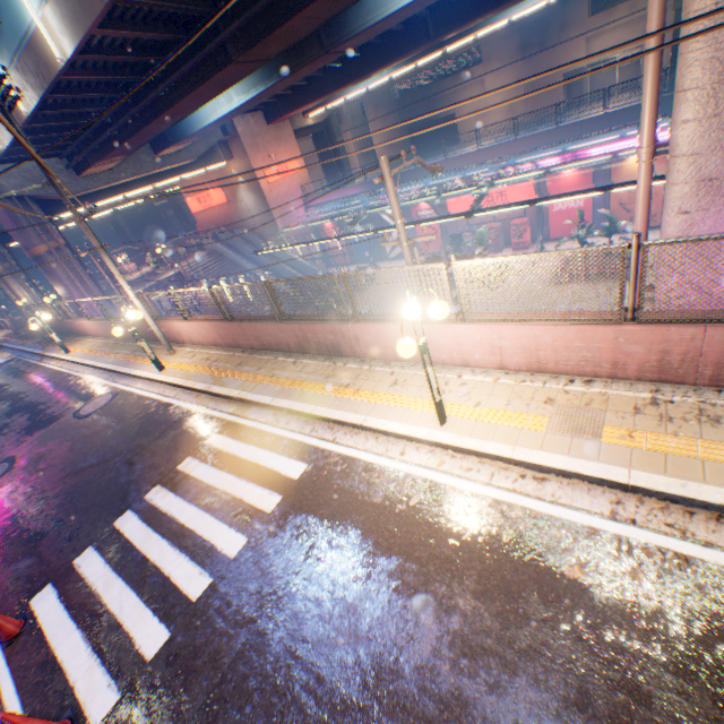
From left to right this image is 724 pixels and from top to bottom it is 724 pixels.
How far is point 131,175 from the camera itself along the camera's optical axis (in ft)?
80.6

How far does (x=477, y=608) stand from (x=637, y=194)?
6606 mm

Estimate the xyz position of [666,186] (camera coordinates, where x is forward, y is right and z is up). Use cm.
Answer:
(546, 460, 266)

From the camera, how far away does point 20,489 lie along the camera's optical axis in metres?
9.39

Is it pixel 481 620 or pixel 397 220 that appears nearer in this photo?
pixel 481 620

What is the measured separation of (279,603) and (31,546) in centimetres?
621

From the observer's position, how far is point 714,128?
4.77 metres

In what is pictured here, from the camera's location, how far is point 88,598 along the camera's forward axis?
5812mm

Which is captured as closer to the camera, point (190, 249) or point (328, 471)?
point (328, 471)

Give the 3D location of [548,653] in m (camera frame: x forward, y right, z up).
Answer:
(3.53, 1.81, -2.84)

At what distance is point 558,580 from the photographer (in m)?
4.00

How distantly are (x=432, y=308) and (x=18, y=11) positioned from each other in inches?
666

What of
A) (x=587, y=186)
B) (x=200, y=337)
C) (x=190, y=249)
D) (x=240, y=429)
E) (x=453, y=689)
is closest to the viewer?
(x=453, y=689)

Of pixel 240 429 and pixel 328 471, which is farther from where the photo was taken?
pixel 240 429

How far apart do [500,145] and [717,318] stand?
982 inches

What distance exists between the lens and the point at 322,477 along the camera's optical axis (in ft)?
20.9

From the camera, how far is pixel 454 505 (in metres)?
5.14

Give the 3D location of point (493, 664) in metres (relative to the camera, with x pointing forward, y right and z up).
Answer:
(3.59, 1.31, -3.00)

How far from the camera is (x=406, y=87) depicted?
1763 inches

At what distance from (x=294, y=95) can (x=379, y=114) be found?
22.3 metres

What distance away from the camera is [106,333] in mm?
18750

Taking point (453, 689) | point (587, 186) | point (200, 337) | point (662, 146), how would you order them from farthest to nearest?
point (587, 186)
point (200, 337)
point (662, 146)
point (453, 689)

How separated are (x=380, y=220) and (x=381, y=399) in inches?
1130
